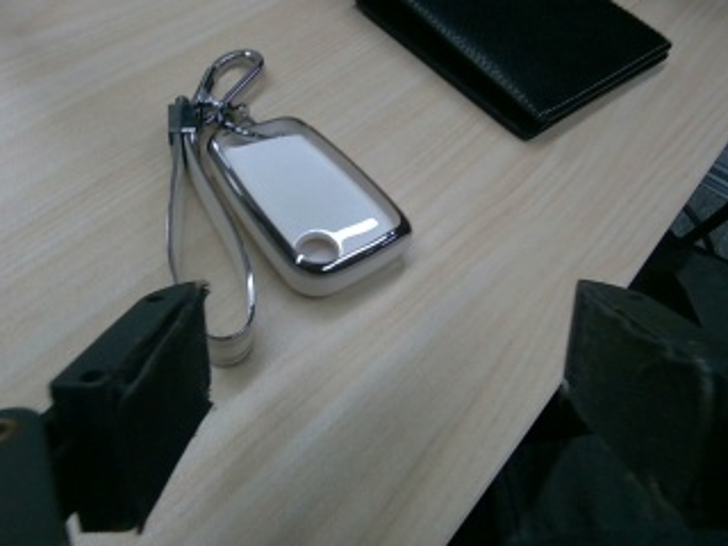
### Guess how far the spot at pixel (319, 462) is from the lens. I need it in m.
The depth is 0.123 m.

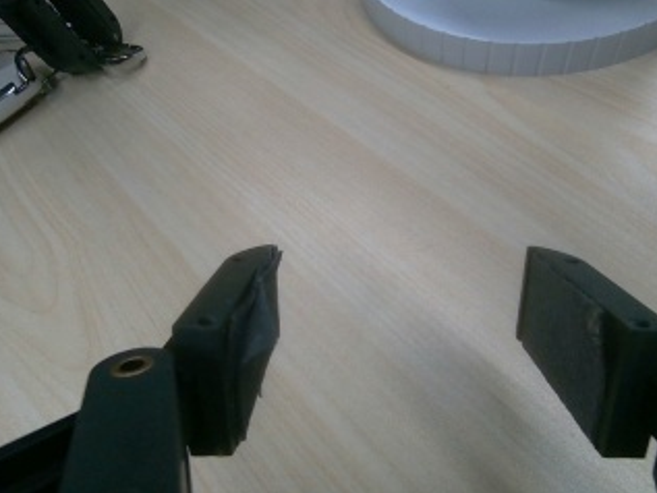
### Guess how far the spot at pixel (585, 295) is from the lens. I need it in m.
The depth is 0.076 m.

